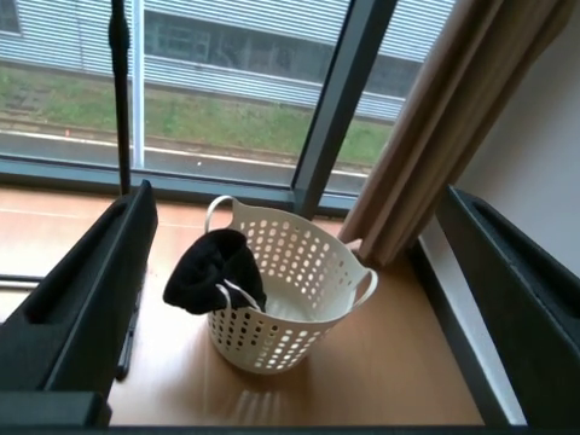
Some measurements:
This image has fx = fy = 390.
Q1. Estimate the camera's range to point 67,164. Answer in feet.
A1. about 4.4 feet

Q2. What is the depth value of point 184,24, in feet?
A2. about 4.0 feet

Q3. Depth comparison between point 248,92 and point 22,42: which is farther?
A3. point 248,92

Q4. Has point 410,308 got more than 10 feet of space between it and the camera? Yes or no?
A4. no

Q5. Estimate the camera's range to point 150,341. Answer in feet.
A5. about 3.4 feet

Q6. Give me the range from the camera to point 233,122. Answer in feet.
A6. about 4.9 feet

